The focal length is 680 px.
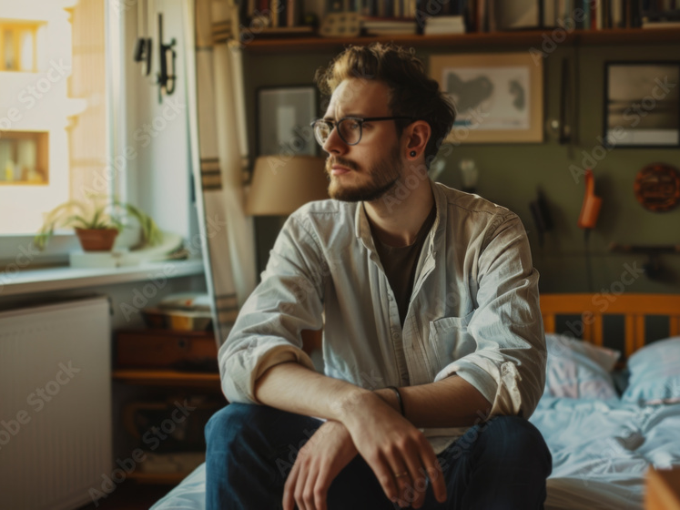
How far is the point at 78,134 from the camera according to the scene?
8.42 ft

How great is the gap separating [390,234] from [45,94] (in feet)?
4.99

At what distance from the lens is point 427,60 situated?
9.59ft

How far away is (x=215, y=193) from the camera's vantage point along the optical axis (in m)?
2.60

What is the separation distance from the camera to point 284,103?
3060 mm

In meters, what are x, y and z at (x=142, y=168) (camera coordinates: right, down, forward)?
(-0.83, -0.37, 2.90)

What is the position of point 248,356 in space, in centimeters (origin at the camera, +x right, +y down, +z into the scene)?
(-16, 18, 119)

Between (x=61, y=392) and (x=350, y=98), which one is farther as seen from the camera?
(x=61, y=392)

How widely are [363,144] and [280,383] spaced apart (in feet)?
2.00

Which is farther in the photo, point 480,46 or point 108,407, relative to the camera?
point 480,46

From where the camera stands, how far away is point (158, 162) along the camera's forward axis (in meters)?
2.92

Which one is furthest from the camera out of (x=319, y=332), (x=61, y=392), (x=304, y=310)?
(x=319, y=332)

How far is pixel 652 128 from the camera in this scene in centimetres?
278

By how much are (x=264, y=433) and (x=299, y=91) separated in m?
2.17

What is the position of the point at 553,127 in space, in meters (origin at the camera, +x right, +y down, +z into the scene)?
(0.91, -0.54, 2.85)

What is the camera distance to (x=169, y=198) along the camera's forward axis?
9.63 feet

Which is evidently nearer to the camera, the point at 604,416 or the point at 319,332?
the point at 604,416

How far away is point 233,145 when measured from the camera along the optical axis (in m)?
2.72

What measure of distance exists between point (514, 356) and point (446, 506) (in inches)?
11.0

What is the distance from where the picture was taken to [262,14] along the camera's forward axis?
2975 millimetres

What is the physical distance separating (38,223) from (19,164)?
211mm

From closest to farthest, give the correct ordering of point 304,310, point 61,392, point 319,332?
point 304,310, point 61,392, point 319,332

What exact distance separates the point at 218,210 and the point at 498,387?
5.58ft
